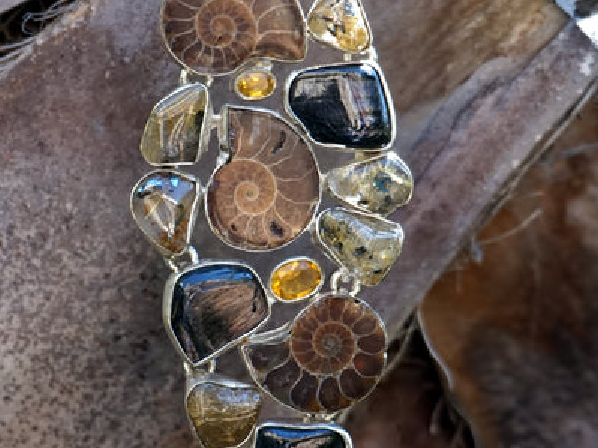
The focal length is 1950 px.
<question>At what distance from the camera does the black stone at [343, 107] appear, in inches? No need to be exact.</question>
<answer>13in</answer>
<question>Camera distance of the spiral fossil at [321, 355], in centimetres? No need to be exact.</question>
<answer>33cm</answer>
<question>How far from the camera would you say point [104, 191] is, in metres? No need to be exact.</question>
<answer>0.34m</answer>
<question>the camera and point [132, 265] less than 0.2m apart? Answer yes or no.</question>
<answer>no</answer>
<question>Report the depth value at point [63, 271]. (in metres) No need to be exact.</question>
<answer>0.34m</answer>
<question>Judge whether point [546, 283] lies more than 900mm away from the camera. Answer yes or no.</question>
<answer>no</answer>
